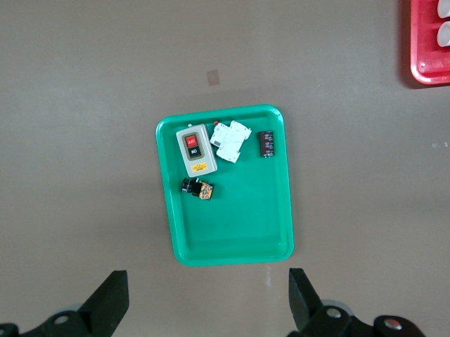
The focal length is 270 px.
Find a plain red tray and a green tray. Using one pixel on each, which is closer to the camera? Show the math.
Plain red tray: at (430, 59), depth ≈ 51.4 cm
Green tray: at (242, 226), depth ≈ 60.7 cm
Comparison: 51.4 < 60.7
Closer: plain red tray
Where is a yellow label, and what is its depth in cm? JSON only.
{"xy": [200, 166], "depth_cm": 54.6}
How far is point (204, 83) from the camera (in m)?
0.566
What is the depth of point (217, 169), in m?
0.592
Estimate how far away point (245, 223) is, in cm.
60.6
